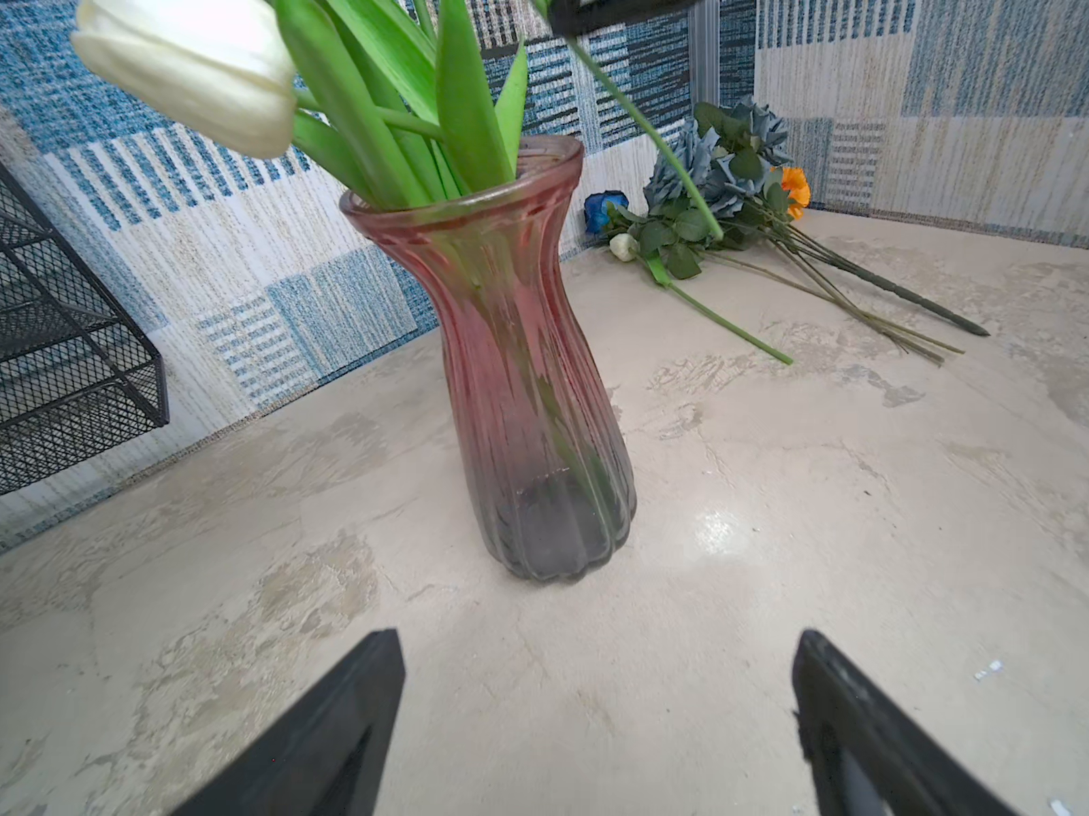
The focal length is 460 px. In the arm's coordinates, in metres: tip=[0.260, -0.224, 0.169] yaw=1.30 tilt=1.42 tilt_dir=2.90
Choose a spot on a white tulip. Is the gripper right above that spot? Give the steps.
White tulip: at (198, 58)
Going straight down, the gripper lands: below the image
Offset right in the image: about -0.063 m
Offset up in the image: about 0.071 m
Image right, in the arm's axes = (cos(yaw), sin(yaw)) = (cos(1.30), sin(1.30)) = (0.267, 0.964)
Image up, in the arm's axes = (-sin(yaw), cos(yaw)) = (-0.964, 0.267)
Move = offset right * image right + offset up * image up = -0.063 * (0.267, 0.964) + 0.071 * (-0.964, 0.267) = (-0.085, -0.042) m
New position = tip + move = (0.260, -0.224) + (-0.085, -0.042) = (0.175, -0.266) m
Distance to move = sqrt((-0.085)^2 + (-0.042)^2) = 0.095 m
Lined up (within 0.02 m)? 0.095 >= 0.02, so no
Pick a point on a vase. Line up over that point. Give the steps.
Vase: at (547, 466)
Going straight down, the gripper lands: below the image
Offset right in the image: about -0.033 m
Offset up in the image: about 0.126 m
Image right, in the arm's axes = (cos(yaw), sin(yaw)) = (cos(1.30), sin(1.30)) = (0.267, 0.964)
Image up, in the arm's axes = (-sin(yaw), cos(yaw)) = (-0.964, 0.267)
Move = offset right * image right + offset up * image up = -0.033 * (0.267, 0.964) + 0.126 * (-0.964, 0.267) = (-0.130, 0.002) m
New position = tip + move = (0.260, -0.224) + (-0.130, 0.002) = (0.130, -0.222) m
Distance to move = sqrt((-0.130)^2 + 0.002^2) = 0.130 m
Lined up before the move (within 0.02 m)? 0.130 >= 0.02, so no
